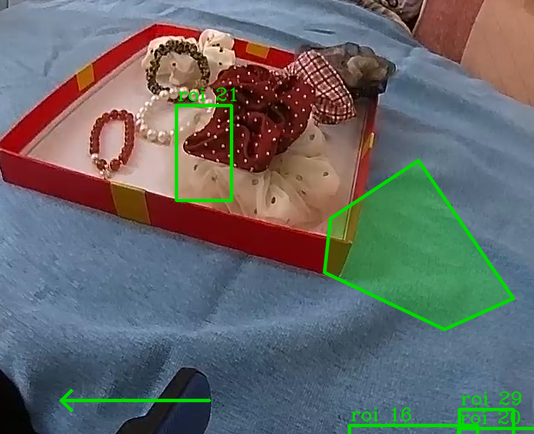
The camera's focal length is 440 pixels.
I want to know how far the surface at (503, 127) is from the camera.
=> 17.7 inches
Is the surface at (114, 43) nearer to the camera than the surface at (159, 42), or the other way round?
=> the surface at (159, 42)
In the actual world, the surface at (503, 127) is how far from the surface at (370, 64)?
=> 7.9 inches
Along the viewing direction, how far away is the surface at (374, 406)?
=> 7.9 inches
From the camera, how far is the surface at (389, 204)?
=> 12.9 inches
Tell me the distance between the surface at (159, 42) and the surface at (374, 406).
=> 14.8 inches
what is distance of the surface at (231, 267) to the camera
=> 10.2 inches
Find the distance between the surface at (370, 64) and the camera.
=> 14.5 inches
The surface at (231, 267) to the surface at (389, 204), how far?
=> 5.5 inches
